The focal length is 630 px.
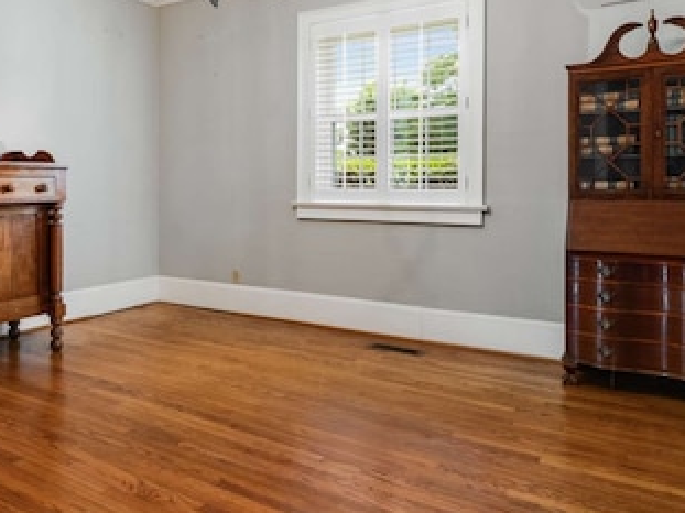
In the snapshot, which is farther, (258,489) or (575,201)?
(575,201)

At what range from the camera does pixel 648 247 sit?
3.46 meters

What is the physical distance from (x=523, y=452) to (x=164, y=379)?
68.4 inches

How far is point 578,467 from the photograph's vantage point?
8.63 feet

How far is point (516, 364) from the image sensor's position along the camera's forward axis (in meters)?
4.02

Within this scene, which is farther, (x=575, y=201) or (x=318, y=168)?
(x=318, y=168)

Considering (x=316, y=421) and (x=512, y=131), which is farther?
(x=512, y=131)

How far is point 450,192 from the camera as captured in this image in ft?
14.2

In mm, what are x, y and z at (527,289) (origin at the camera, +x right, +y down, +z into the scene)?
(1065, 175, 4158)

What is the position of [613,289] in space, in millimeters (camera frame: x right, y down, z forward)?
(1313, 142, 3554)

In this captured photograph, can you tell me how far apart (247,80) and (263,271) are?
1535 millimetres

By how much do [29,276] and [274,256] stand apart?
1.91m

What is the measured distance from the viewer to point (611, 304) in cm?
357

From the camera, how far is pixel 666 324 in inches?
137

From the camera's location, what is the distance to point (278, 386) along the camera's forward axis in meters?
3.34

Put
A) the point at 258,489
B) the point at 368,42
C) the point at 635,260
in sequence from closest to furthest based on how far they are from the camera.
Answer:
the point at 258,489
the point at 635,260
the point at 368,42

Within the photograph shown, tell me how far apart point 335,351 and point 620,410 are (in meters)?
1.53

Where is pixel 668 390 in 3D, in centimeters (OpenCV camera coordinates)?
(158, 65, 367)

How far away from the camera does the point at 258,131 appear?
4.87m

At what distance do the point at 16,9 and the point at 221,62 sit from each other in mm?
1653

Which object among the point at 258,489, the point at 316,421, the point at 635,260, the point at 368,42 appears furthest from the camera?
the point at 368,42

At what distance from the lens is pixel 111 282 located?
16.0 ft

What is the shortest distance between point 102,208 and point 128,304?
0.86m
